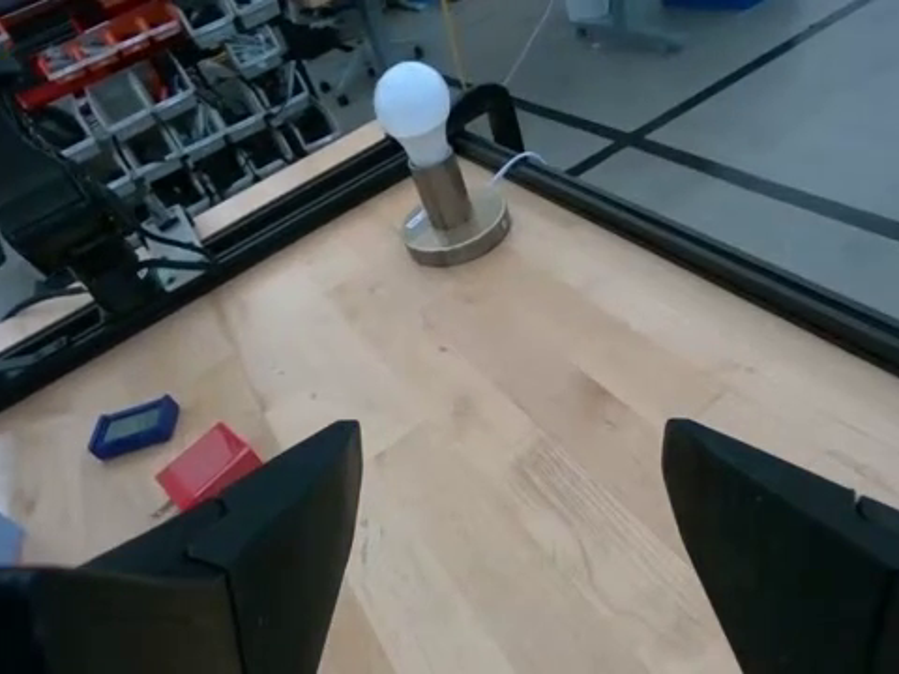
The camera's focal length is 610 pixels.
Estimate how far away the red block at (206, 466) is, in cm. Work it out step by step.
Real span ≈ 5.6 cm
Edges: (168, 492), (244, 441)
Span in the image = √((244 − 168)² + (492 − 441)²) = 92 px
Distance from the camera = focal length × real span ÷ span in the image = 610 × 5.6 ÷ 92 = 37.1 cm
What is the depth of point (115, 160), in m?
1.957
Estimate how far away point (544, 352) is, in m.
0.415
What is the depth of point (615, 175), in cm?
210.6
